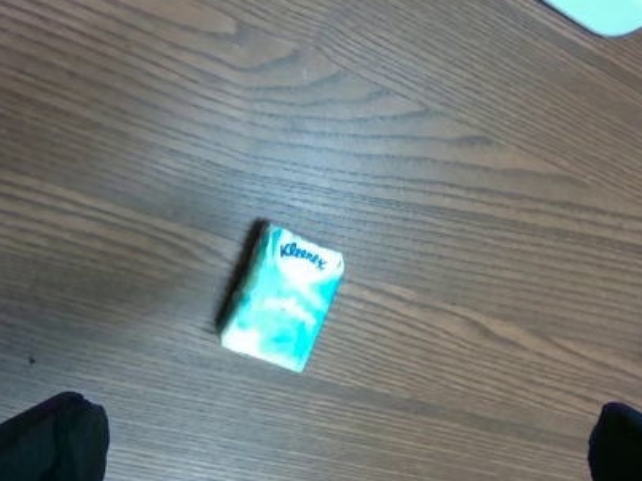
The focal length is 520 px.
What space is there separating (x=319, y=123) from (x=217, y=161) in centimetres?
6.7

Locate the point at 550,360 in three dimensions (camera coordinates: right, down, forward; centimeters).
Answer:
(17.9, 9.4, 39.5)

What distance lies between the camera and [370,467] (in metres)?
0.359

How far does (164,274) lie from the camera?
0.306 metres

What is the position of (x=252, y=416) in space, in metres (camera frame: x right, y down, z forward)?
(-0.043, 0.112, 0.330)

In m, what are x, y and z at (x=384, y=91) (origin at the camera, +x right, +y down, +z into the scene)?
(0.041, -0.096, 0.333)

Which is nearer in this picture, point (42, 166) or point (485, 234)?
point (42, 166)

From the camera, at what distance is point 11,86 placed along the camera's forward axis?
27.4 cm

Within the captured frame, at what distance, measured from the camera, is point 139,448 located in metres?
0.312

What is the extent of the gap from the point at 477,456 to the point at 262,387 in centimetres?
17.8

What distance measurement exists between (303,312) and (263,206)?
0.228ft

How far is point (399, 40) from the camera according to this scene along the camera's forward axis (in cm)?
33.3

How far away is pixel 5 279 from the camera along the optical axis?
283 mm

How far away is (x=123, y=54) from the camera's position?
0.943 feet

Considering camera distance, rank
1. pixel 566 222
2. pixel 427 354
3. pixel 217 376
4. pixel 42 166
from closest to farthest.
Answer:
pixel 42 166, pixel 217 376, pixel 427 354, pixel 566 222

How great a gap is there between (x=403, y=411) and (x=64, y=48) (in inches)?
12.09

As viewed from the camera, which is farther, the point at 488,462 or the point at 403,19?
the point at 488,462

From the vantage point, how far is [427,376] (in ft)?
1.196

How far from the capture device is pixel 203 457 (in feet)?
1.064

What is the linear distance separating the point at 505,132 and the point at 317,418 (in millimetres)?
237

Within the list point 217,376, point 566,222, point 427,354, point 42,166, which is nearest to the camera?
point 42,166

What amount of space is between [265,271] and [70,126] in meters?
0.131
